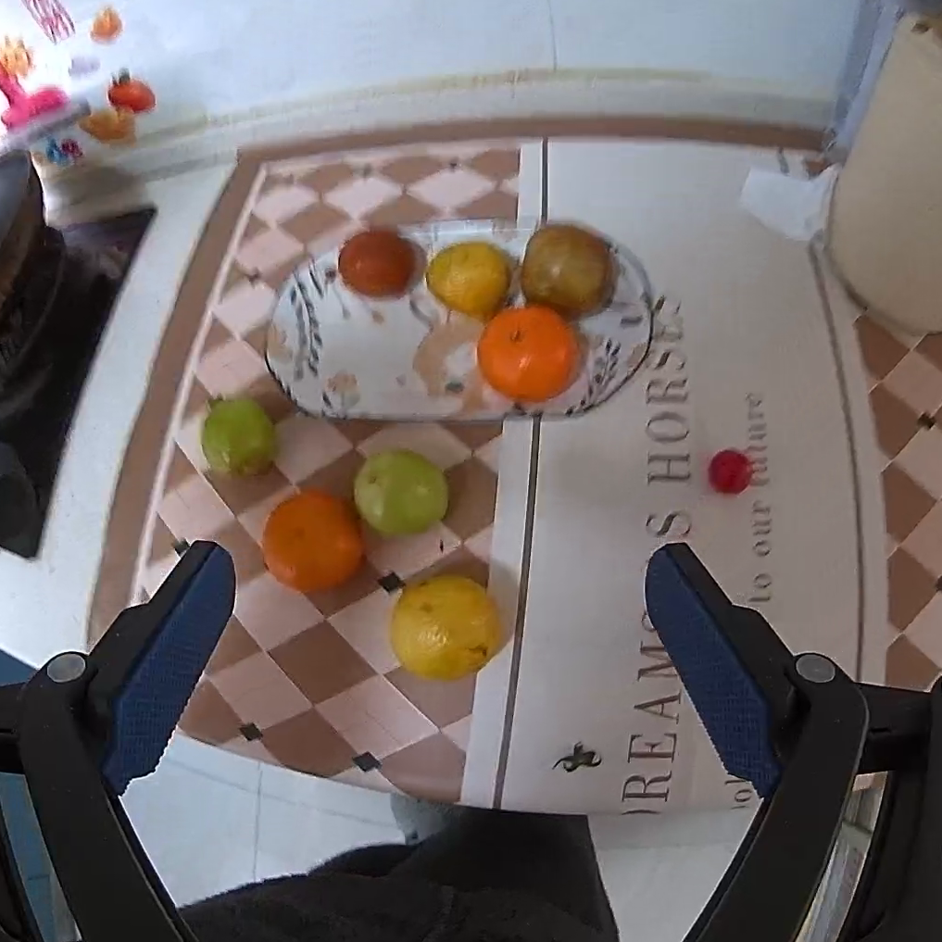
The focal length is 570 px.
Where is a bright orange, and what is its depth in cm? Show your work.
Pixel: (526, 345)
Edge pixels: (477, 354), (579, 354)
Apparent span = 579 - 477 = 102 px
True span ≈ 6.3 cm
Distance = focal length · true span / apparent span = 570 · 6.3 / 102 = 35.2 cm
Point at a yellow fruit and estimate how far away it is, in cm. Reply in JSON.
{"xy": [444, 621], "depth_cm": 28.1}
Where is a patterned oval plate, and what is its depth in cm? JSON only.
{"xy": [346, 354], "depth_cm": 42.3}
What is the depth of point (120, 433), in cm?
45.2
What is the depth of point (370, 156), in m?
0.527
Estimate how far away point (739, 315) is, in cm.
37.8
